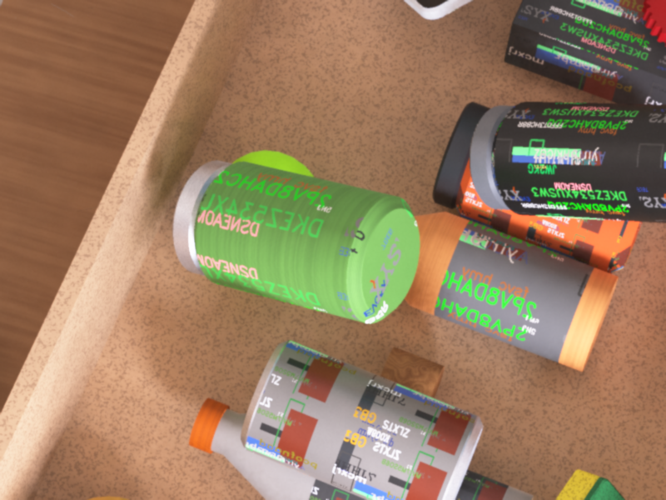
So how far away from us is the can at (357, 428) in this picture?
4.5 feet
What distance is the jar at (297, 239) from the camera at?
4.5 feet
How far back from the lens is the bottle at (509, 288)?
4.8 feet
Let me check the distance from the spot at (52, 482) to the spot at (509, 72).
1.3 feet
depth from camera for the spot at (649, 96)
5.0 feet
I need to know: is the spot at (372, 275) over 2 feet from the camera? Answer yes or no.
yes
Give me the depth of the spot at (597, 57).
5.0 feet
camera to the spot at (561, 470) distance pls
4.9 feet
